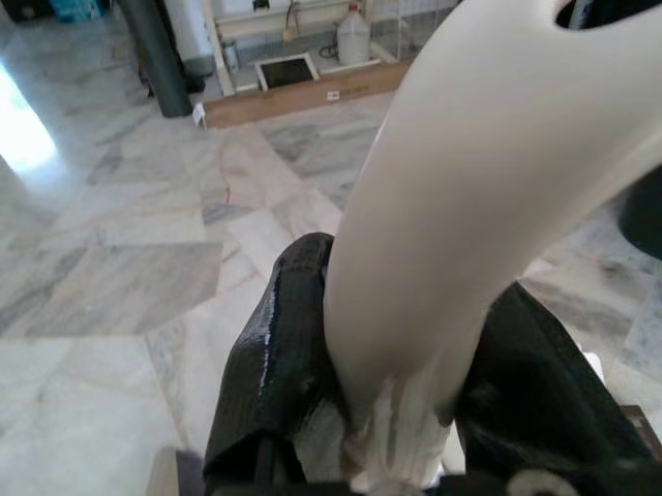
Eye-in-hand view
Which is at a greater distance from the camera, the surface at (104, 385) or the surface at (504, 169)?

The surface at (104, 385).

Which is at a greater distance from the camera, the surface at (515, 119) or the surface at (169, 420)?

The surface at (169, 420).

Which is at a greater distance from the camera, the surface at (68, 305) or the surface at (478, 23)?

The surface at (68, 305).

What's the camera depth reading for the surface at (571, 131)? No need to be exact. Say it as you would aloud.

Seven centimetres.

